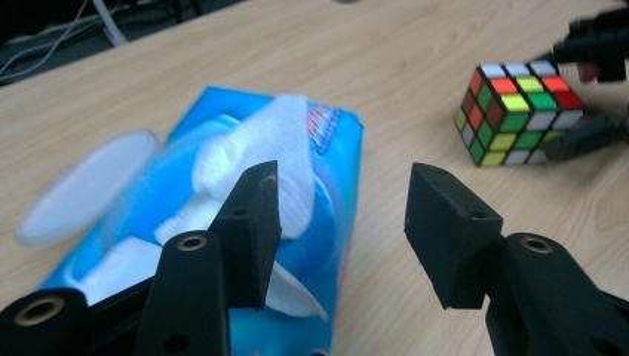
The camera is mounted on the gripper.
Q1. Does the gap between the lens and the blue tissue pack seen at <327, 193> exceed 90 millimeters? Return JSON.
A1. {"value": true}

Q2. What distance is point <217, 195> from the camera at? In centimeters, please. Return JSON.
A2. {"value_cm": 14}

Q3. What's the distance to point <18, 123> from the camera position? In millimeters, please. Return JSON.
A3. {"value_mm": 307}

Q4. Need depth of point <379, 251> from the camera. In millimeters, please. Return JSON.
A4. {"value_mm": 211}

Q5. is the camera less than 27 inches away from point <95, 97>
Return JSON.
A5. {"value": true}

